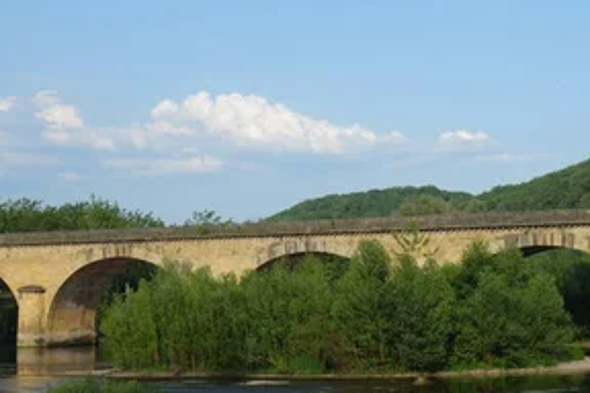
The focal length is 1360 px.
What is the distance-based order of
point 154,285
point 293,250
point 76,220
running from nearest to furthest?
point 154,285 < point 293,250 < point 76,220

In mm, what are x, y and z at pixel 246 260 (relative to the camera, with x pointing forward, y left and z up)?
(47717, 1672, -2249)

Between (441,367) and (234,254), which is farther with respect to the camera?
(234,254)

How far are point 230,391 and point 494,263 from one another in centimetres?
959

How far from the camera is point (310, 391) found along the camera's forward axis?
102ft

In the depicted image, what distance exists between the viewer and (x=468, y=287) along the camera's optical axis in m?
36.7

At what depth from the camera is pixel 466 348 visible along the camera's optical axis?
35.8 metres

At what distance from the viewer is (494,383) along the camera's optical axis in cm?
3207

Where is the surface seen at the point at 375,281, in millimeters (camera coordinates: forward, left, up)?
(35452, -2112, -2216)

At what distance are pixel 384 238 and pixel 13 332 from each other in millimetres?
23748

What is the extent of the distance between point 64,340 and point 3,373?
44.3 ft

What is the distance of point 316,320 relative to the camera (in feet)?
119

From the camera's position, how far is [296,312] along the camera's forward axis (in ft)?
121

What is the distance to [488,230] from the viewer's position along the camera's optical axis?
42366 millimetres

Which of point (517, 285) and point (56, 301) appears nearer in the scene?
point (517, 285)

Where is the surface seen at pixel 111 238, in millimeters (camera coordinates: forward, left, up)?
(51039, 6800, -1552)

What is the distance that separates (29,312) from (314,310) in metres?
19.1

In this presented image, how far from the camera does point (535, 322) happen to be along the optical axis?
36.6 meters

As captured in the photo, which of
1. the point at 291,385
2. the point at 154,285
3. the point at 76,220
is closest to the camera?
the point at 291,385

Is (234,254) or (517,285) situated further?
(234,254)

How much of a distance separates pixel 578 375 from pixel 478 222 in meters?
9.23

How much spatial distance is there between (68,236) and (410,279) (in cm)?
2035

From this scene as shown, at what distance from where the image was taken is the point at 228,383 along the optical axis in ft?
112
